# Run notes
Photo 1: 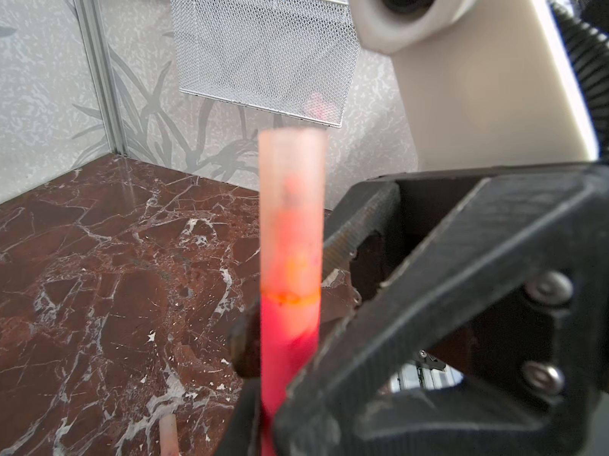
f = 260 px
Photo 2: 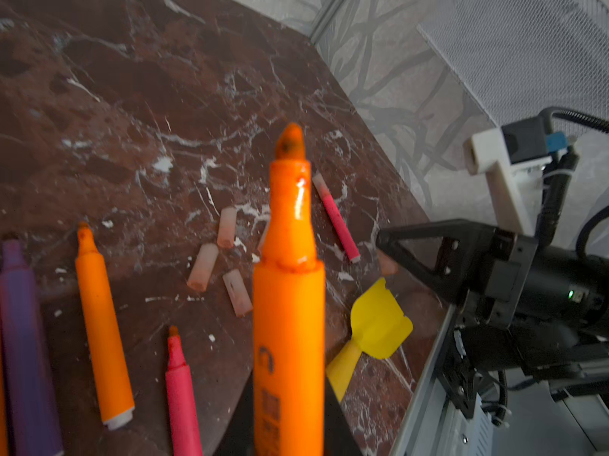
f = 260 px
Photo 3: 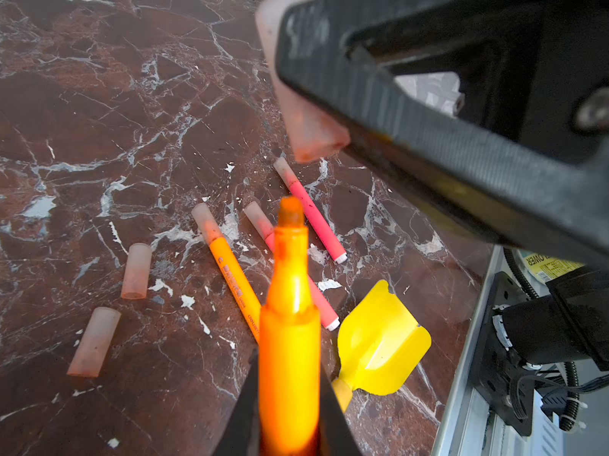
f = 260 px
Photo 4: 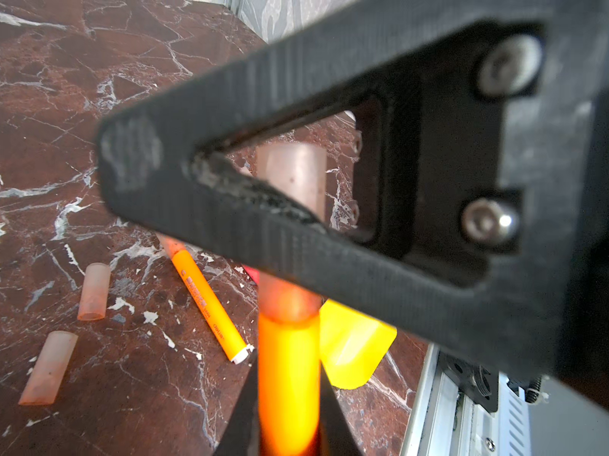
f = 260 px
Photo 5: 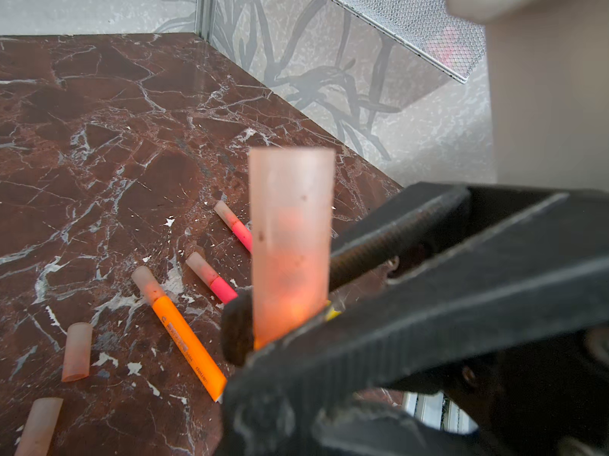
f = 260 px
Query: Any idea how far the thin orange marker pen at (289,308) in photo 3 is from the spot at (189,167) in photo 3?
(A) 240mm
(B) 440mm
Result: (A) 240mm
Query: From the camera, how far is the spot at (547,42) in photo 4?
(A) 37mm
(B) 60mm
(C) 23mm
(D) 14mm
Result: (A) 37mm
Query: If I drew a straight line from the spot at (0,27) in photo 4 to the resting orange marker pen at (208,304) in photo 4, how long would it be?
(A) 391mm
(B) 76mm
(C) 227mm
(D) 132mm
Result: (A) 391mm
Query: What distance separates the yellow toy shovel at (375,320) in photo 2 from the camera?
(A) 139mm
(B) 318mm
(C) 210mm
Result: (B) 318mm
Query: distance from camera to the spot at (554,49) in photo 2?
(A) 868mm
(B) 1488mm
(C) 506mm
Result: (C) 506mm
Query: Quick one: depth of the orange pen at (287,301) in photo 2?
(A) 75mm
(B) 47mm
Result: (B) 47mm
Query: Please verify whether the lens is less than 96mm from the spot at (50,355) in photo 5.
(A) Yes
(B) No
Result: (B) No
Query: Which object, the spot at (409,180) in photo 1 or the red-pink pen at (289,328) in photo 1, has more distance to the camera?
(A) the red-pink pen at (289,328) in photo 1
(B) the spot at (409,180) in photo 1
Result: (B) the spot at (409,180) in photo 1
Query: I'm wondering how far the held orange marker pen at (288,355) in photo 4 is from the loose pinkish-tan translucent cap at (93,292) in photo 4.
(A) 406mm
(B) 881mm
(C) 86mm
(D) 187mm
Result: (D) 187mm
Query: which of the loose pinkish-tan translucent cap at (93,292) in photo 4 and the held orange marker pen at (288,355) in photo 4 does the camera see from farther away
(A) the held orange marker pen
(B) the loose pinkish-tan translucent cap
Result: (B) the loose pinkish-tan translucent cap
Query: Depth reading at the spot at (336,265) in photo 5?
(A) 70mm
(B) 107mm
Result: (A) 70mm
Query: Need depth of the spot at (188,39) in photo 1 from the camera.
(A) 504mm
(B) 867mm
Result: (A) 504mm
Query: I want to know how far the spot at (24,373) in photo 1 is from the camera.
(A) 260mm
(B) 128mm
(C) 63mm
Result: (A) 260mm
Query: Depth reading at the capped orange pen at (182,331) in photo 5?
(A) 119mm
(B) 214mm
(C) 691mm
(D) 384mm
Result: (B) 214mm
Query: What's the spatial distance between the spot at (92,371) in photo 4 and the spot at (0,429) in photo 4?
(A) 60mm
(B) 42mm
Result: (B) 42mm
